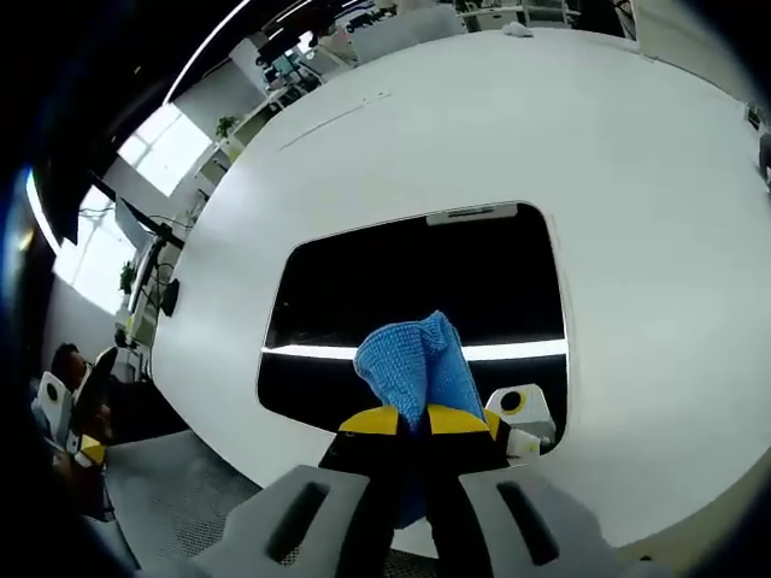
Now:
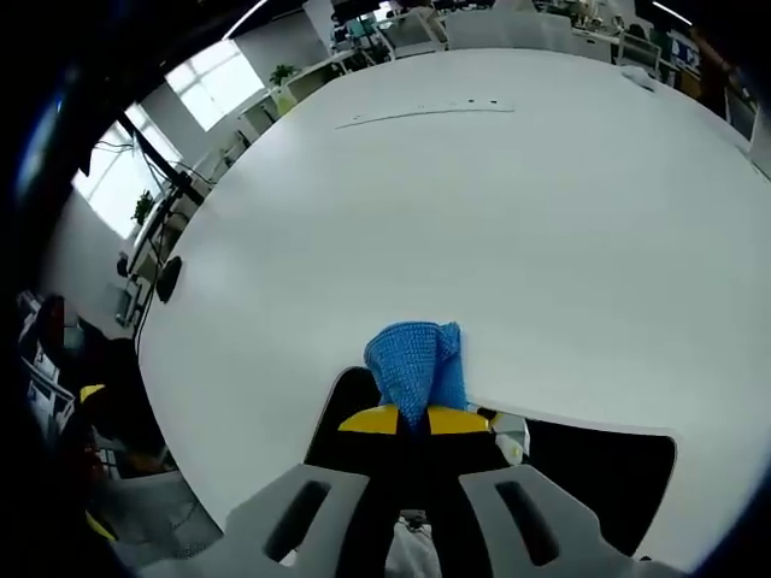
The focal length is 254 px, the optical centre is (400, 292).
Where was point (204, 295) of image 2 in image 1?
[202, 285]
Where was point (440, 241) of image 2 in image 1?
[339, 178]
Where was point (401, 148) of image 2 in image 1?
[319, 145]
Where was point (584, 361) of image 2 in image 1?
[425, 189]
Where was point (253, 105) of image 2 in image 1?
[206, 161]
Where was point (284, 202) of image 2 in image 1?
[251, 205]
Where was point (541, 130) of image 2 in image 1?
[409, 98]
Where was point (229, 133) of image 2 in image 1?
[190, 193]
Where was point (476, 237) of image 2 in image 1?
[358, 167]
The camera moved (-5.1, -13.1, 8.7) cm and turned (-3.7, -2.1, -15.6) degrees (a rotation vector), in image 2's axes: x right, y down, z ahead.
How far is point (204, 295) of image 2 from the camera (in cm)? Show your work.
Match in image 1: (202, 285)
Lens distortion: too large to triangulate
Depth ≈ 26.8 cm
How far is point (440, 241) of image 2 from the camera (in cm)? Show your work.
Match in image 1: (339, 178)
Lens distortion: too large to triangulate
Depth ≈ 18.3 cm
